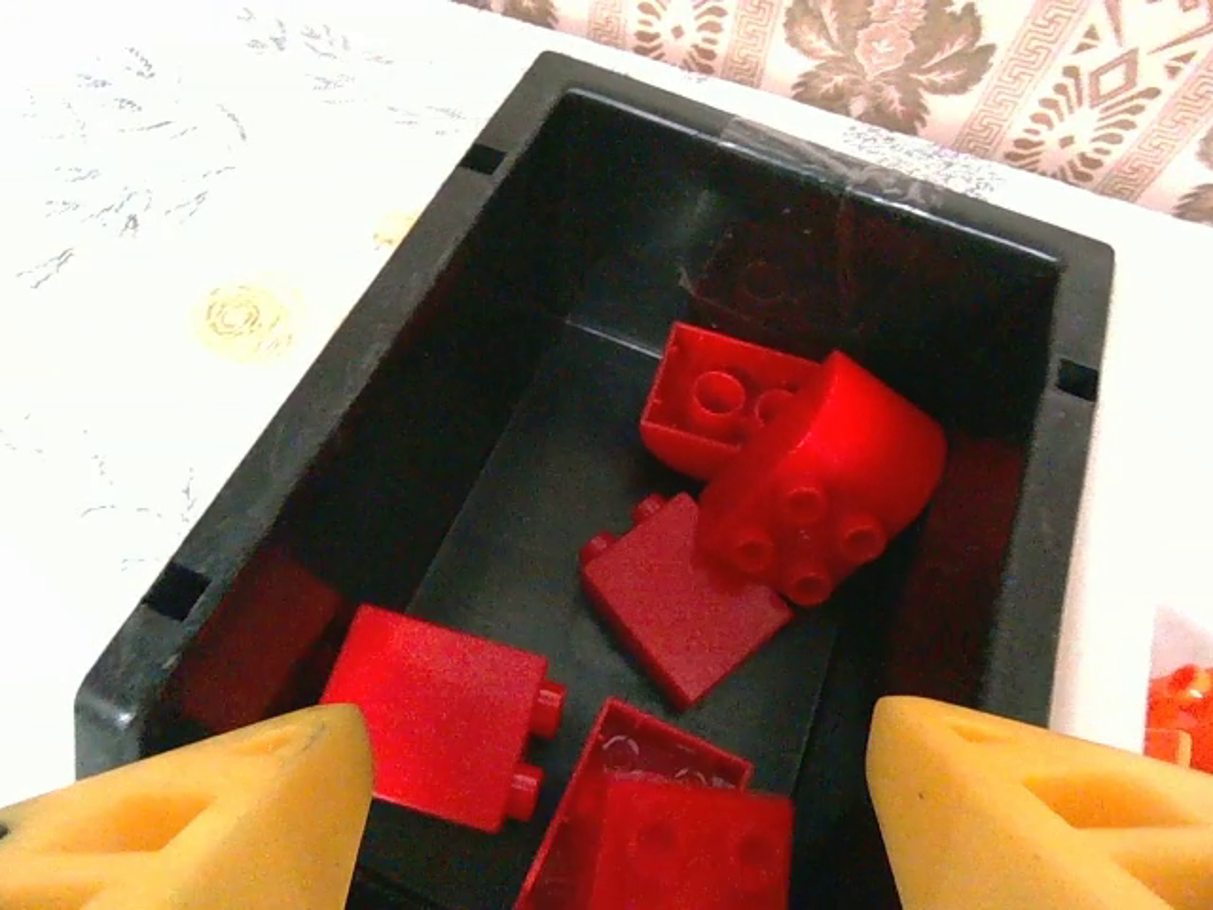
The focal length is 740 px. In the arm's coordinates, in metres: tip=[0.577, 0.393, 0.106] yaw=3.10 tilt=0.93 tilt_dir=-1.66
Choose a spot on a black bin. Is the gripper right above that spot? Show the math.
Black bin: at (406, 361)
Spot straight below the gripper: (607, 765)
Gap right in the picture ~ -0.035 m
Gap up in the picture ~ 0.061 m
Picture right, in the arm's axes = (cos(yaw), sin(yaw)) = (cos(3.10), sin(3.10)) = (-0.999, 0.042)
Picture up, in the arm's axes = (-sin(yaw), cos(yaw)) = (-0.042, -0.999)
Move = gap right * picture right + gap up * picture up = -0.035 * (-0.999, 0.042) + 0.061 * (-0.042, -0.999) = (0.032, -0.062) m
Goal = tip + move = (0.577, 0.393) + (0.032, -0.062) = (0.609, 0.331) m
Distance to move = sqrt(0.032**2 + (-0.062)**2) = 0.070 m
Lined up (within 0.02 m)? 0.070 >= 0.02, so no
